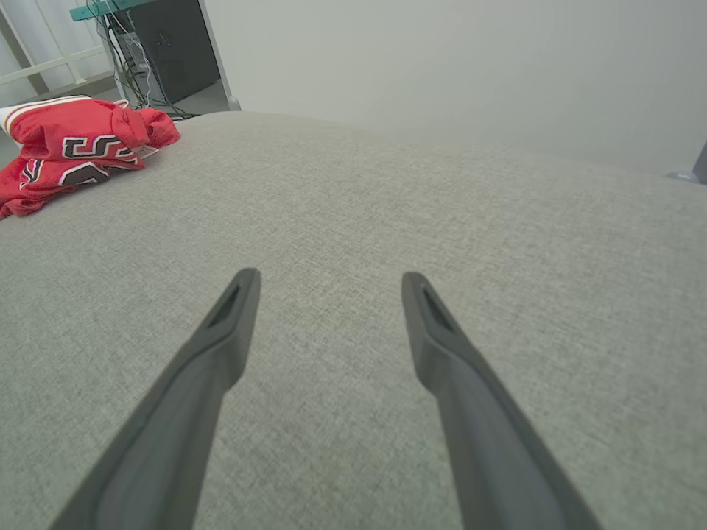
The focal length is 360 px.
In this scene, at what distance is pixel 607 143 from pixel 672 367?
467 mm

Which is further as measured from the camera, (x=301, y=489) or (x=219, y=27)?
(x=219, y=27)

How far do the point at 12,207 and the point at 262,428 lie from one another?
0.33 m

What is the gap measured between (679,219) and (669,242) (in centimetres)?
3.0

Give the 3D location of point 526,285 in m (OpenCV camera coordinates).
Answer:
(0.080, 0.009, 0.169)

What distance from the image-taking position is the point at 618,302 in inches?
6.16

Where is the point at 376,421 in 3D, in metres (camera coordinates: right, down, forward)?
(0.008, 0.056, 0.128)

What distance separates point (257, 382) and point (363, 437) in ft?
0.16

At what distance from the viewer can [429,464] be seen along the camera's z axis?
0.12 m

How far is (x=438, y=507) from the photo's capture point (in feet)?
0.35

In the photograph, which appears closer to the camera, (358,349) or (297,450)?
(297,450)

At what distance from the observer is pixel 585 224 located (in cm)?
20.2

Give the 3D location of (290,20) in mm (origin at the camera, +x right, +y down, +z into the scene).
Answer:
(-126, -488, 694)

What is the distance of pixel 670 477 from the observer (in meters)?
0.11

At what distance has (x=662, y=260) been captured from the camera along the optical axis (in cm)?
17.4

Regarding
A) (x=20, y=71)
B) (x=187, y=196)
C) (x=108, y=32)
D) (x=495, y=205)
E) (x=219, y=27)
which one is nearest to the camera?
(x=495, y=205)

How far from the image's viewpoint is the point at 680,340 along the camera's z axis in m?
0.14

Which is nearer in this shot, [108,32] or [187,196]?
[187,196]

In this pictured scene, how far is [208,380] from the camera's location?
7.2cm

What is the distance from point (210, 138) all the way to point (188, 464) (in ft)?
1.31

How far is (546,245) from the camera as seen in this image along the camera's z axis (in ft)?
0.62

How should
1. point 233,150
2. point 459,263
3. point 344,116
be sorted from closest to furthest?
point 459,263 < point 233,150 < point 344,116

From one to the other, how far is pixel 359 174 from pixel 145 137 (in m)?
0.21
